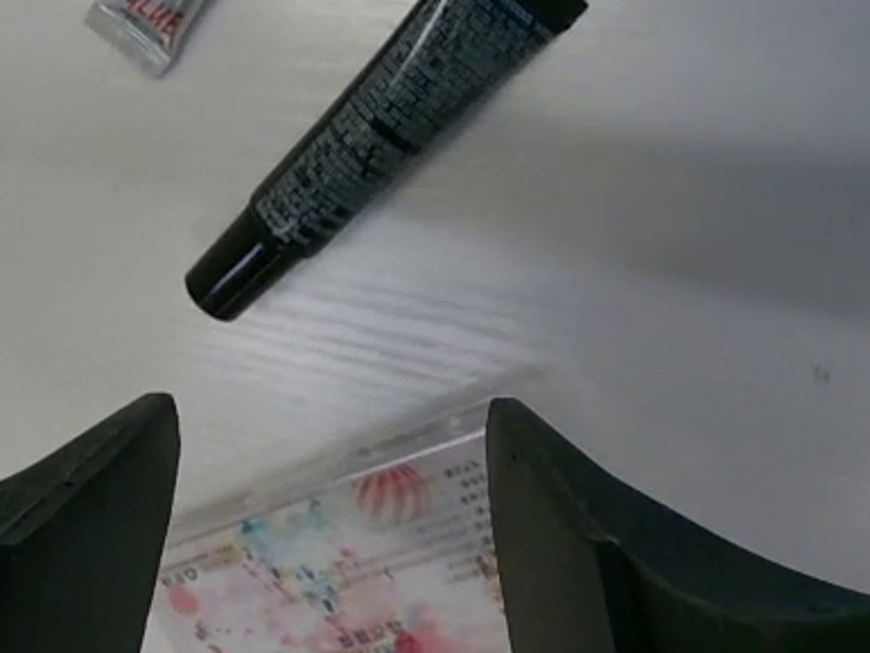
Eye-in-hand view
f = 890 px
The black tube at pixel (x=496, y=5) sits 3.1 inches from the gripper's fingertips.
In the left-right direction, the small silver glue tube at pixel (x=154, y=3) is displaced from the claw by 1.5 inches left.
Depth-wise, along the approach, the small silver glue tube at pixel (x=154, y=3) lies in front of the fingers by 3.3 inches.
